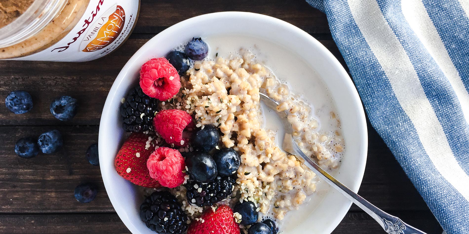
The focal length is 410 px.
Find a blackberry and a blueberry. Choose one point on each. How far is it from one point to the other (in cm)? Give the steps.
Blackberry: at (209, 191), depth: about 21.4 cm
Blueberry: at (201, 167), depth: about 20.6 cm
Offset across the image: about 1.4 cm
Depth offset = 21.4 - 20.6 = 0.8 cm
Straight-line distance = sqrt(offset across the image^2 + depth offset^2) = sqrt(1.4^2 + 0.8^2) = 1.6 cm
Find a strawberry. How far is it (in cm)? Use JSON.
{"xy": [135, 162], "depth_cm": 22.0}
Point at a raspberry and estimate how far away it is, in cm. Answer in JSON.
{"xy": [159, 79], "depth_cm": 21.4}
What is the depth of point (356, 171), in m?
0.237
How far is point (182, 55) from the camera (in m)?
0.232
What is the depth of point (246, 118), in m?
0.230
